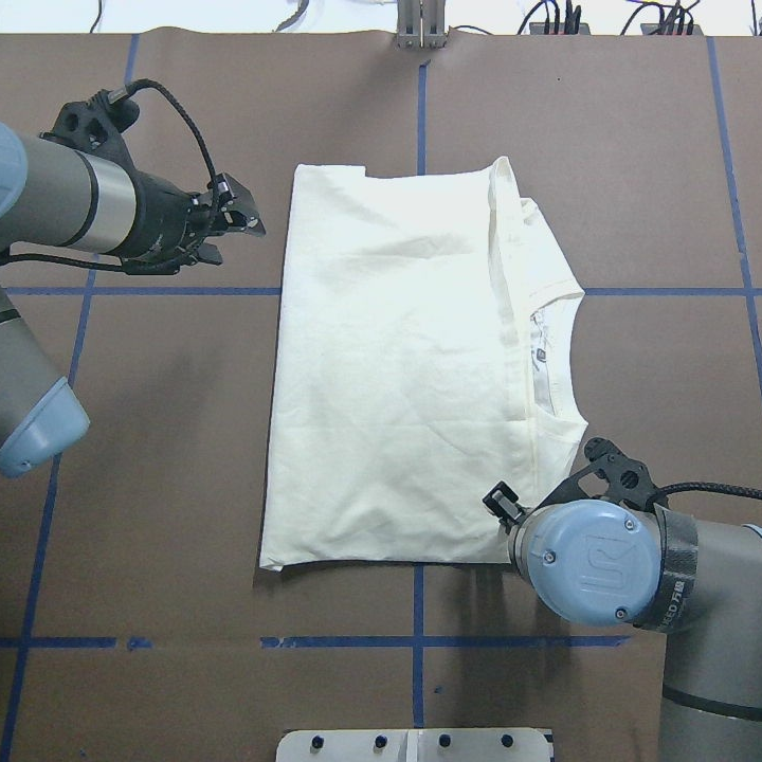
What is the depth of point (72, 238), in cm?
55.3
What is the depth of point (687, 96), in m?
1.013
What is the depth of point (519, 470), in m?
0.810
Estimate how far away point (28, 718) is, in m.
0.730
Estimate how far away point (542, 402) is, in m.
0.844
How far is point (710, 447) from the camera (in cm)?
83.0
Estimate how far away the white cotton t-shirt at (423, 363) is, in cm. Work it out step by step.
Physical size ≈ 34.4 cm
Edge pixels: (274, 368), (572, 358)
Size in pixels = √((572 - 274)² + (368 - 358)²) = 298 px
Focal length ≈ 740 px
Distance from the camera = focal length × physical size / size in pixels = 740 × 34.4 / 298 = 85.4 cm
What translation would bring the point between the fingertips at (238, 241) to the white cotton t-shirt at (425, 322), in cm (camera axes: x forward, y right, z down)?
10.3, 19.3, 7.6
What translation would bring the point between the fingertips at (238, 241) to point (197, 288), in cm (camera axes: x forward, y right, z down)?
12.5, -8.4, 3.3
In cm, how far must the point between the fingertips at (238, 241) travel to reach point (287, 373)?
15.8
